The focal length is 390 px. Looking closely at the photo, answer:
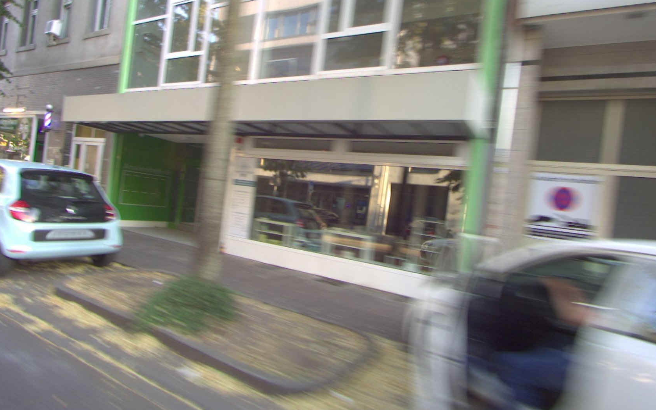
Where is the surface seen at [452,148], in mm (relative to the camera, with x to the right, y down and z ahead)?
(2383, -1027, 7444)

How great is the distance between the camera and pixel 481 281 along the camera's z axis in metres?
2.88

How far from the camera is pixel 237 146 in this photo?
331 inches

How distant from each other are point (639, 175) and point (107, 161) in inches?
479

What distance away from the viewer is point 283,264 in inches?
304

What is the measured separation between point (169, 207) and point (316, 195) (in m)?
5.48

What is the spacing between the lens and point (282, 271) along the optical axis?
296 inches

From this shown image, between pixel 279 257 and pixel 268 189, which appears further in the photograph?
pixel 268 189

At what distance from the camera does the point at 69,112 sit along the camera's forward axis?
30.9 feet

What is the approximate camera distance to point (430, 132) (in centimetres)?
625

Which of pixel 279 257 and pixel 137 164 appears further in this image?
pixel 137 164

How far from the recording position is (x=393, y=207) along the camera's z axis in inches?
992

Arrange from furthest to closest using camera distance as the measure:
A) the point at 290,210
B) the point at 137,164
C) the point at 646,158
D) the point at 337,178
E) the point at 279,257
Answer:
the point at 337,178 > the point at 290,210 > the point at 137,164 > the point at 279,257 > the point at 646,158

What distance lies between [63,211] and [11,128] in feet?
39.9

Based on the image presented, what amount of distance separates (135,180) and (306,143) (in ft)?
18.3

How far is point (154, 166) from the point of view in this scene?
1158 centimetres

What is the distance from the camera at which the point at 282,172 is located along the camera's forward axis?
13259mm

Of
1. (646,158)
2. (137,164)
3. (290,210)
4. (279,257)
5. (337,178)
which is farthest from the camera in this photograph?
(337,178)

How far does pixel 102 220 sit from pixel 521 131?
254 inches

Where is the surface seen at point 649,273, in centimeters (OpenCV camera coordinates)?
(170, 35, 208)

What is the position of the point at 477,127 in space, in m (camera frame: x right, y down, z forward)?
(2.00, -1.00, 5.24)

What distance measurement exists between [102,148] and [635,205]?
12.9m

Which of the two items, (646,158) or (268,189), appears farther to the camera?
(268,189)
